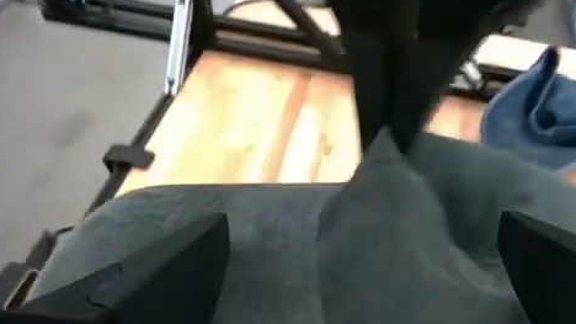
Which one is less deep in the scene, the spot at 163,162 or the spot at 15,106?
Answer: the spot at 163,162
What's the distance between the spot at 163,162 and the spot at 15,106 in feet?
Answer: approximately 5 ft
Determine the additional camera distance of the spot at 19,102 over the spot at 65,198. Answer in feet.
Answer: approximately 1 ft
Say how far the spot at 19,102 is from the spot at 65,198. Answer in feet.
Answer: approximately 2 ft
Which has more distance from the camera: the spot at 1,106 or the spot at 241,37?
Answer: the spot at 1,106
Can you tell if the spot at 138,88 is more than 2.8 ft away from the camera?
Answer: yes
I'd like to know the distance between the spot at 138,88 and the spot at 241,37. Answer in feet.
Answer: approximately 4 ft
